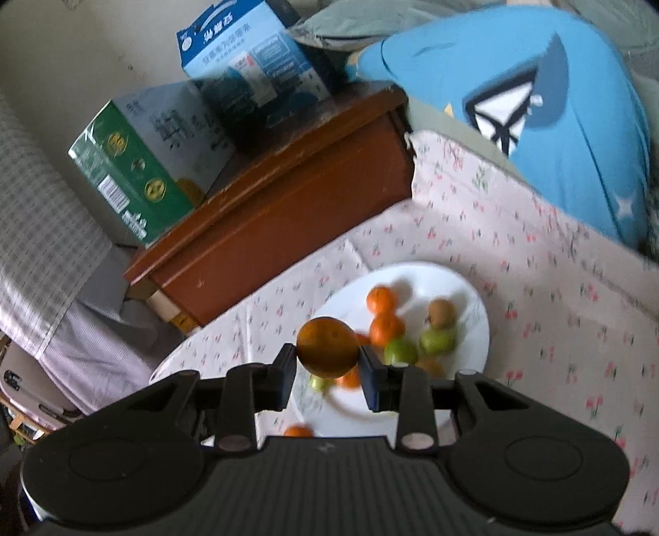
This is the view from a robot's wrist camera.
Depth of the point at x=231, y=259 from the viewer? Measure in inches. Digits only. 17.6
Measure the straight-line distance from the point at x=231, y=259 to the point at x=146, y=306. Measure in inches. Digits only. 12.8
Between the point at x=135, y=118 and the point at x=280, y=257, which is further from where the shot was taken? point at x=280, y=257
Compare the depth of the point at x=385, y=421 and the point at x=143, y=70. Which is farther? point at x=143, y=70
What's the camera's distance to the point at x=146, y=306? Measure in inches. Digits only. 24.0
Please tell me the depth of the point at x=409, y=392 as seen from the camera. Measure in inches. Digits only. 3.0
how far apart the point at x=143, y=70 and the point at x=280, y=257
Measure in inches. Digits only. 24.6
